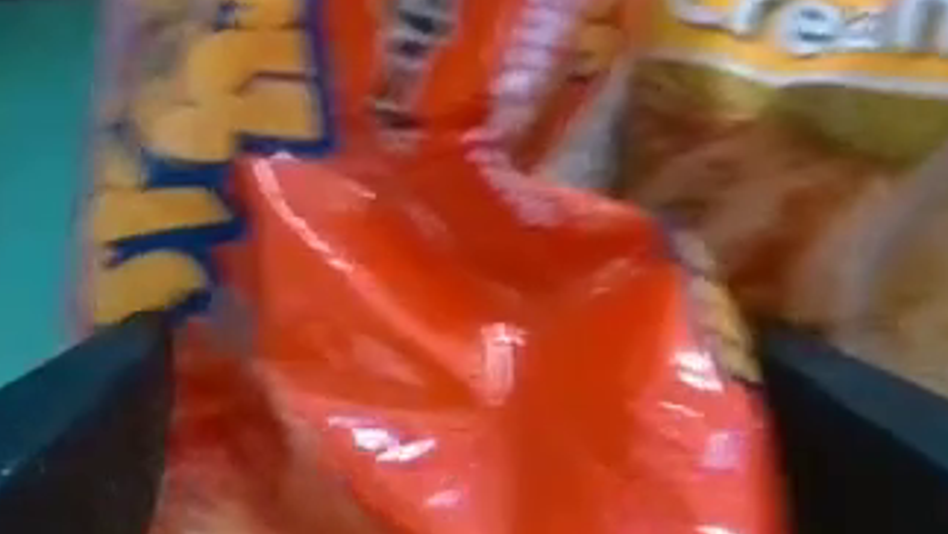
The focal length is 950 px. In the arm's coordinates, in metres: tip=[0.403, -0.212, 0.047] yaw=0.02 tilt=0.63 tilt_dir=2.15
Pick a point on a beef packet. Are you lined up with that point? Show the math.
Beef packet: pixel (471, 500)
Spot straight below the gripper: (469, 366)
Gap right in the image ≈ 0.007 m
Gap up in the image ≈ -0.011 m
Image right, in the arm's axes = (cos(yaw), sin(yaw)) = (cos(0.02), sin(0.02)) = (1.000, 0.020)
Image up, in the arm's axes = (-sin(yaw), cos(yaw)) = (-0.020, 1.000)
Move = gap right · image right + gap up · image up = 0.007 · (1.000, 0.020) + (-0.011) · (-0.020, 1.000) = (0.007, -0.011) m
New position = tip + move = (0.403, -0.212) + (0.007, -0.011) = (0.410, -0.223) m
Length of the move = √(0.007² + (-0.011)²) = 0.013 m
Lined up (within 0.02 m)? 0.013 < 0.02, so yes
